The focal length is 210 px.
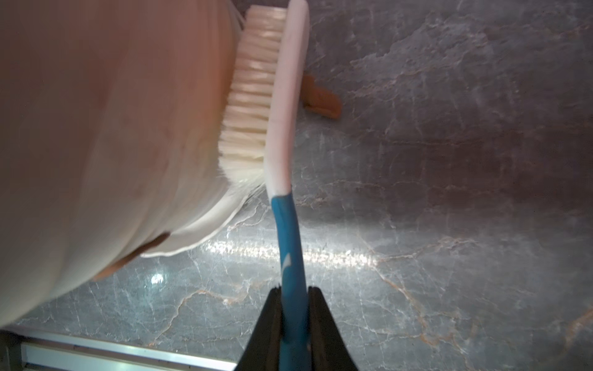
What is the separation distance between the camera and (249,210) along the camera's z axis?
184 millimetres

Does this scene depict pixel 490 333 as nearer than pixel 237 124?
No

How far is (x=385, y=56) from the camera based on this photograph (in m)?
0.160

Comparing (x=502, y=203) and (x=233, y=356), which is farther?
(x=233, y=356)

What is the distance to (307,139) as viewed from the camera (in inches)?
6.79

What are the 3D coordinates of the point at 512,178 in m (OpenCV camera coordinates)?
(0.164, -0.003, 0.155)

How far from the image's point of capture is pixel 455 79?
0.155 m

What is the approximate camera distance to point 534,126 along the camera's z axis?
0.151 meters

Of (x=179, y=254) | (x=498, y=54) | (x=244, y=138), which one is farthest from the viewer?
(x=179, y=254)

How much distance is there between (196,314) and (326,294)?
12.6cm

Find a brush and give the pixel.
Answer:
(282, 96)

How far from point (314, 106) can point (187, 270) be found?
0.593 feet

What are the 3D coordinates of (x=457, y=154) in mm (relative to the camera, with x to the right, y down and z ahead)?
(126, -20, 159)

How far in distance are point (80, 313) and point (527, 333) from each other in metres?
0.411

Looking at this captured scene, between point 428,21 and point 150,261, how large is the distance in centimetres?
30.5

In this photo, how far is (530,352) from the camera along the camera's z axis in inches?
6.38

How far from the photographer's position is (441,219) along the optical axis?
0.163m

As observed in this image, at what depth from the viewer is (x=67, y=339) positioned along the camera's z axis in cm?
22.3
